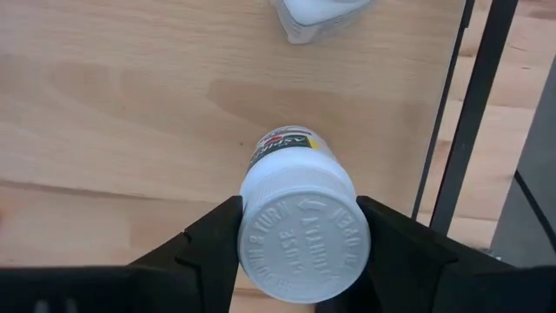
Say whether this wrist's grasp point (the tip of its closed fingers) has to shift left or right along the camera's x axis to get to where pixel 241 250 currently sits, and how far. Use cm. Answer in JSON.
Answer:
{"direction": "left", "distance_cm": 2.1}

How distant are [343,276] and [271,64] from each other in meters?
0.123

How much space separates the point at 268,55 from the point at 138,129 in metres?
0.093

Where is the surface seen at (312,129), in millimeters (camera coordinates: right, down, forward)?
(23, -18, 175)

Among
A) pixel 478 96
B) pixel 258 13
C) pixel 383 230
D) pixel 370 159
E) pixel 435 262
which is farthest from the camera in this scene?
pixel 370 159

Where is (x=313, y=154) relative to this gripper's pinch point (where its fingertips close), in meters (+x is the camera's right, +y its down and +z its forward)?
(0.004, -0.020, 0.000)

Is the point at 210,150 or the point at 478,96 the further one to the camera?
the point at 210,150

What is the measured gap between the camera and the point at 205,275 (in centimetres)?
6.3

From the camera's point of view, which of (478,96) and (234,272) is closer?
(234,272)

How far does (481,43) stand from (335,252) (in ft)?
0.405

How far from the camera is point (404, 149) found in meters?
0.178

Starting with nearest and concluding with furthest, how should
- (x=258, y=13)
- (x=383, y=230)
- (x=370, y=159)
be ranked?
1. (x=383, y=230)
2. (x=258, y=13)
3. (x=370, y=159)

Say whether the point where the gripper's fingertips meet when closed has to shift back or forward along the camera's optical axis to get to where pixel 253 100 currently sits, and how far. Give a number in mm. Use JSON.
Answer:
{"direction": "forward", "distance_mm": 62}

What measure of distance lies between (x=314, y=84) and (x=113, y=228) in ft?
1.053

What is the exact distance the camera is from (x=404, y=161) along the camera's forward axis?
0.180 metres

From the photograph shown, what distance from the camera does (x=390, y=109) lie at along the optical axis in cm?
17.2

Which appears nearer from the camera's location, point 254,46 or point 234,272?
point 234,272

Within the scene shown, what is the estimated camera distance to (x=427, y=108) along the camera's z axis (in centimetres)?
17.1

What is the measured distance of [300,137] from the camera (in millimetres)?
134

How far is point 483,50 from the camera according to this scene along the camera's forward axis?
132 millimetres

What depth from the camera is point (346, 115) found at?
0.568ft

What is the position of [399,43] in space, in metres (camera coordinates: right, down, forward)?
(0.072, -0.067, 0.164)

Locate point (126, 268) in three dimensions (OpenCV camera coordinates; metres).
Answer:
(-0.019, 0.014, 0.036)

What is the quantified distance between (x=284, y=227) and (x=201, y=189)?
0.375 ft

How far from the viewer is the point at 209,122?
0.572 feet

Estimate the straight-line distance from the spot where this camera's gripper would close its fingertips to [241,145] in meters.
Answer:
0.081

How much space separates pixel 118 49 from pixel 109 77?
18 mm
